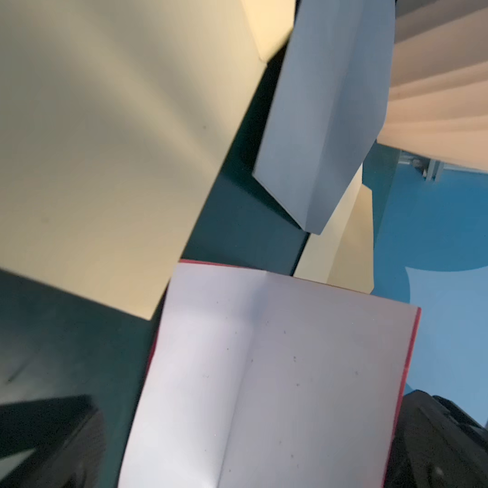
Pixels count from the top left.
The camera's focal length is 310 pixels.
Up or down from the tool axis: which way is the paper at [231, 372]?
down

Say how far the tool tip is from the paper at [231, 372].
6.9 centimeters

